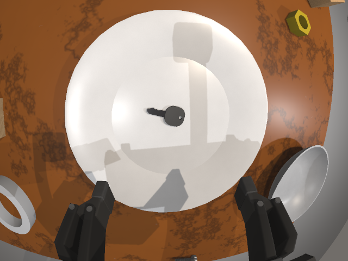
Could you work out how far sideways the hand needs to shift to line up with the bolt at (191, 259)? Answer in cm. Return JSON. Use signs: + is left. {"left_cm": -3}
Are the gripper fingertips closer than 60 cm to the bowl at (300, 180)? Return JSON. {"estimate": true}
How distant is the nut at (295, 24) from the gripper fingertips? Answer in cm. Return JSON. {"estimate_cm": 29}
